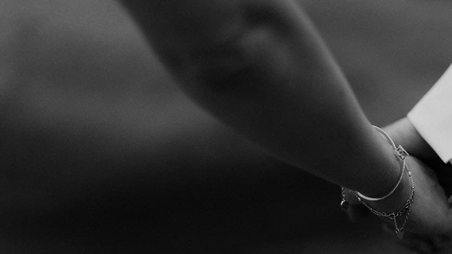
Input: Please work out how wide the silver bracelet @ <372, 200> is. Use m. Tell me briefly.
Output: The silver bracelet @ <372, 200> is roughly 0.06m across.
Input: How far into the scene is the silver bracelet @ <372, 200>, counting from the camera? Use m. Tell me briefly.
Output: The depth of the silver bracelet @ <372, 200> is 1.32m.
